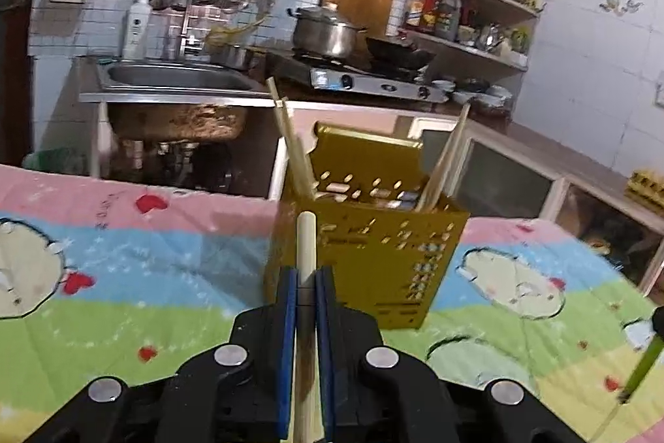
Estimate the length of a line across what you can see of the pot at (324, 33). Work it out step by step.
Real span ≈ 26.5 cm
Edge pixels: (291, 37), (363, 26)
Span in the image = √((363 − 291)² + (37 − 26)²) = 73 px
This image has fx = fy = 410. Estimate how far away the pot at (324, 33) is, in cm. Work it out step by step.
Depth = focal length × real span ÷ span in the image = 410 × 26.5 ÷ 73 = 148.8 cm
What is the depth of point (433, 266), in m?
0.34
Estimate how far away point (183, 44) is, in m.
1.44
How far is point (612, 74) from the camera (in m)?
1.53
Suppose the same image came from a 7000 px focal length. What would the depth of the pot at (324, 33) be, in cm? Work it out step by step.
Depth = focal length × real span ÷ span in the image = 7000 × 26.5 ÷ 73 = 2541.1 cm
